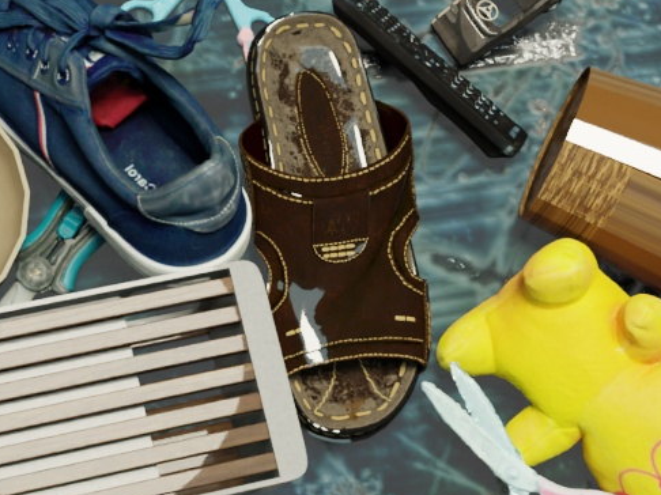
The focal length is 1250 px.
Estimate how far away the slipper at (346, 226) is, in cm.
73.9
